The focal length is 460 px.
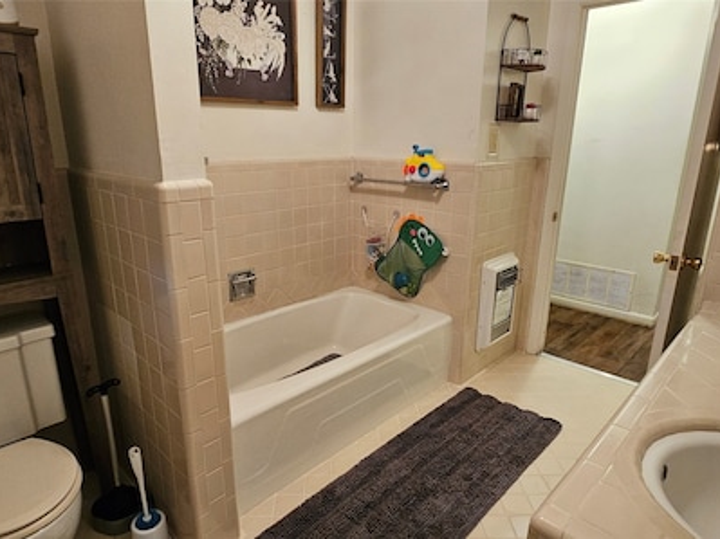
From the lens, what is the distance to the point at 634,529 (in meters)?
0.67

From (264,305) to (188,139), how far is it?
131 cm

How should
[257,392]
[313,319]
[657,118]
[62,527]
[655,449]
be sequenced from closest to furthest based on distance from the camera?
[655,449] → [62,527] → [257,392] → [313,319] → [657,118]

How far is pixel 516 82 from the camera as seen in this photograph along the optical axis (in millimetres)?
2311

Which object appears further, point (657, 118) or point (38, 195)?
point (657, 118)

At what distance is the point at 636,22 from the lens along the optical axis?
3153mm

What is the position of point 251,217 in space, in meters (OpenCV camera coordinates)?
(-0.53, -0.25, 2.20)

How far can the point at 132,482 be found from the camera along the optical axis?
1.75 metres

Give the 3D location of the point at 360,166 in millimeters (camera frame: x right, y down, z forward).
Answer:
(-7, -579, 2586)

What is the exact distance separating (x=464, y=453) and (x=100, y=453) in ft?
4.79

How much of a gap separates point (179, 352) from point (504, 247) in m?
1.90

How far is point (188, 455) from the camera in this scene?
1351 mm

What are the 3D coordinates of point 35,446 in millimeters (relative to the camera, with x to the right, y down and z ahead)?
(-995, 540, 1363)

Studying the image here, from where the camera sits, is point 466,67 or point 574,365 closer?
point 466,67

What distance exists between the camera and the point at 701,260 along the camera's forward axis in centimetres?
176

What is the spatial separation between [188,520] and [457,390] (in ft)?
4.91

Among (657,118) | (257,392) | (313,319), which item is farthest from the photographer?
(657,118)

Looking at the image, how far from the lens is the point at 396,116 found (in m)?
2.40

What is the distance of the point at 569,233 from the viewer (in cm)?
374

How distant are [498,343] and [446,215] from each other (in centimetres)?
90

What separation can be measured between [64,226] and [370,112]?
163 cm

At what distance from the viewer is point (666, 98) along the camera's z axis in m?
3.12

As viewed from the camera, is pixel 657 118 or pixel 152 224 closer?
pixel 152 224
